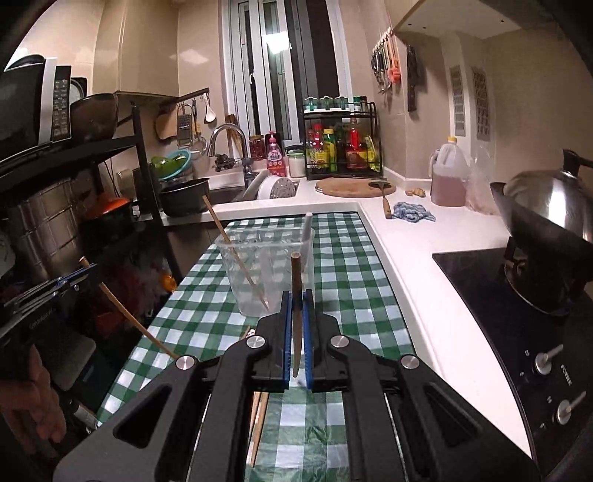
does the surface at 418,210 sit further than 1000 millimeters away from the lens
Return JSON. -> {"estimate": false}
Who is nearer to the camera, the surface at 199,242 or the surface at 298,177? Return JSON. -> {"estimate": "surface at 199,242"}
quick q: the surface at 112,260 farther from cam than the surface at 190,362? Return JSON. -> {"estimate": true}
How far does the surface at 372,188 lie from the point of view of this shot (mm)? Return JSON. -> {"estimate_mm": 845}
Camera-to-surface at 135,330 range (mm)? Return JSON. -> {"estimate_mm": 689}
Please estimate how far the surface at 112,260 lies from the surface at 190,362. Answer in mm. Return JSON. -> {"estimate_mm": 810}
